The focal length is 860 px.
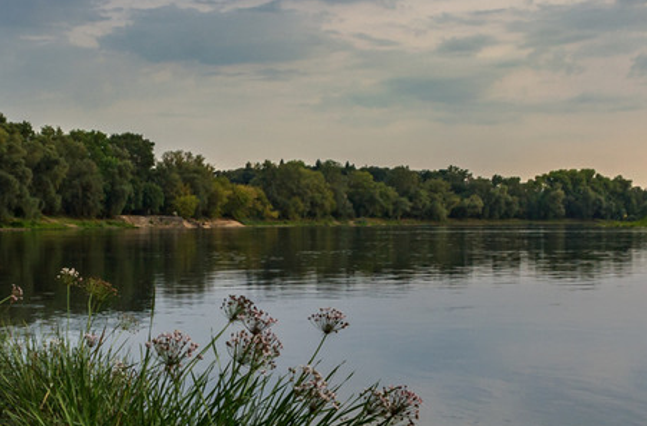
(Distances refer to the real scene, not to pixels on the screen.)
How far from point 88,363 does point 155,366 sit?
0.61m

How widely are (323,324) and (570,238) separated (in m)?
79.5

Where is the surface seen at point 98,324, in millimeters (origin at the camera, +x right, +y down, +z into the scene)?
(-4153, 2060, 15607)

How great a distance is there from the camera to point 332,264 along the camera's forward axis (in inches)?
1532

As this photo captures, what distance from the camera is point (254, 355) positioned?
448 centimetres

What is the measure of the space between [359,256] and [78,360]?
41.3 metres

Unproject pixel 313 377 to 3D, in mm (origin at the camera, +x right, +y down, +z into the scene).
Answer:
(-57, 856, 4442)

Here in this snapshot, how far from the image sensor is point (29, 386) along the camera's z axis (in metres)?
6.33

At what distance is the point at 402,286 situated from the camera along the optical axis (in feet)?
92.1

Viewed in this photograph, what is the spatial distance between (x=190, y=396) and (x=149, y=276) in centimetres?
2597

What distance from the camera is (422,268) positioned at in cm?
3711

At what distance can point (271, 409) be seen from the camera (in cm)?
515

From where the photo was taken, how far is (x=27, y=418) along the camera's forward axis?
580 cm

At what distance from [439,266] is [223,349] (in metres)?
28.4

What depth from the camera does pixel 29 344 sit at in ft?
23.4

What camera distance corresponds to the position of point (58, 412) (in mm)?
5633

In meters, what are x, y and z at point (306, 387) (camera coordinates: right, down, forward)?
(-0.09, 0.88, 4.31)
